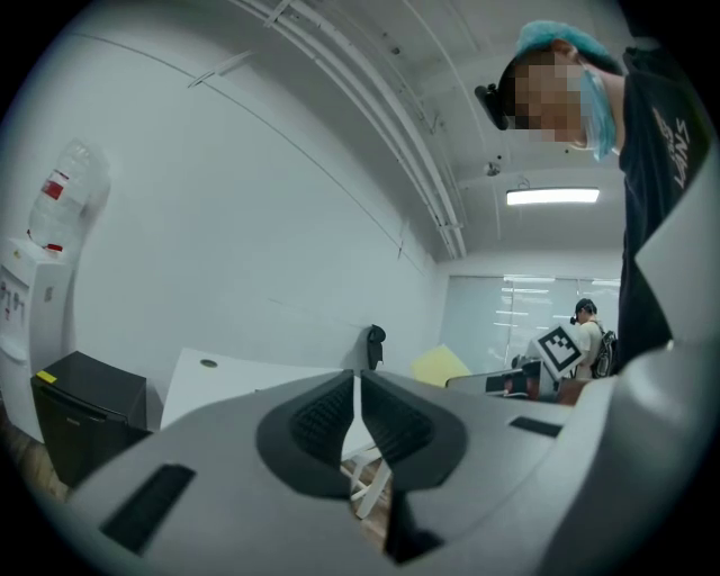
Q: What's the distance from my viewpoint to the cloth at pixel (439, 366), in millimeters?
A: approximately 232 mm
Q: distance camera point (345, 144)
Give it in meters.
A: approximately 1.380 m
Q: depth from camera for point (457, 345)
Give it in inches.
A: approximately 94.7 in
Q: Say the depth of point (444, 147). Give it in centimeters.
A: approximately 198.3 cm
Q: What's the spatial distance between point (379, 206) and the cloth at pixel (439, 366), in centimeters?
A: approximately 186.3 cm
